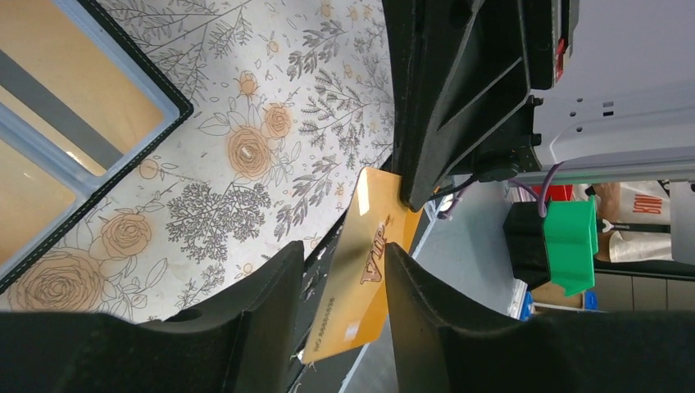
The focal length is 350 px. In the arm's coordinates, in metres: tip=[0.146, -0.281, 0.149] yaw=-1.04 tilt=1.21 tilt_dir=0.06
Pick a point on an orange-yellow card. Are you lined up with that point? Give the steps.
Orange-yellow card: pixel (379, 224)
Going straight down, the gripper lands at: (344, 244)
Error right in the picture: about 0.013 m
Error up in the picture: about 0.009 m
Picture right, in the arm's axes = (cos(yaw), sin(yaw)) = (cos(-1.04), sin(-1.04)) = (0.506, -0.862)
Picture up, in the arm's axes = (-sin(yaw), cos(yaw)) = (0.862, 0.506)
Move = error right * picture right + error up * picture up = 0.013 * (0.506, -0.862) + 0.009 * (0.862, 0.506) = (0.014, -0.007) m
New position = tip + move = (0.146, -0.281) + (0.014, -0.007) = (0.160, -0.288) m
Distance to move = sqrt(0.014^2 + (-0.007)^2) = 0.016 m
Lined up (within 0.02 m)? 0.016 < 0.02, so yes
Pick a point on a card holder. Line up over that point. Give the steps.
Card holder: pixel (93, 106)
Going straight down, the gripper lands at: (344, 244)
Error right in the picture: about -0.062 m
Error up in the picture: about 0.075 m
Picture right, in the arm's axes = (cos(yaw), sin(yaw)) = (cos(-1.04), sin(-1.04)) = (0.506, -0.862)
Picture up, in the arm's axes = (-sin(yaw), cos(yaw)) = (0.862, 0.506)
Move = error right * picture right + error up * picture up = -0.062 * (0.506, -0.862) + 0.075 * (0.862, 0.506) = (0.033, 0.091) m
New position = tip + move = (0.146, -0.281) + (0.033, 0.091) = (0.179, -0.190) m
Distance to move = sqrt(0.033^2 + 0.091^2) = 0.097 m
Already lined up (within 0.02 m)? 0.097 >= 0.02, so no
